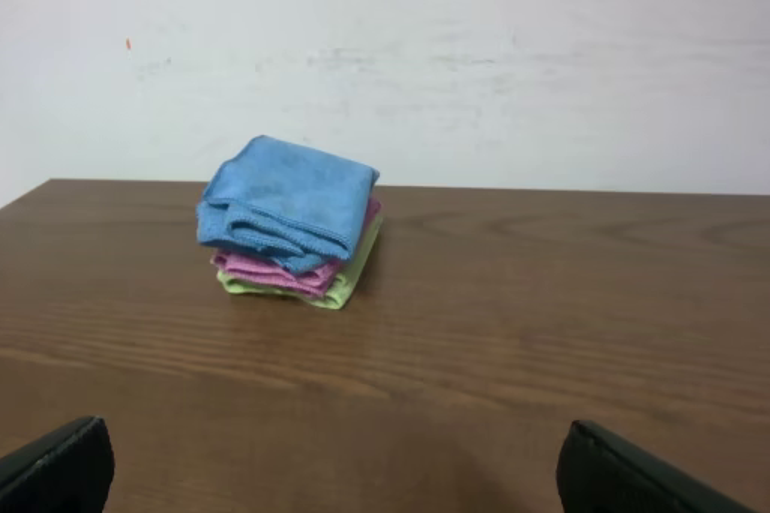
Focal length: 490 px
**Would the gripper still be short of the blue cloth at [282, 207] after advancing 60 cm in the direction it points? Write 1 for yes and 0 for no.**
0

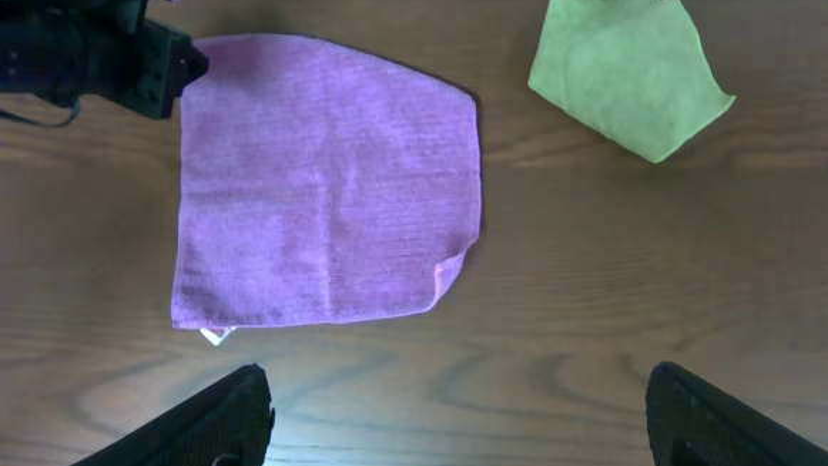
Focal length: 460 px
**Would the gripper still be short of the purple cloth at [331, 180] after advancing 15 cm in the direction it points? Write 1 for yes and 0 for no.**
1

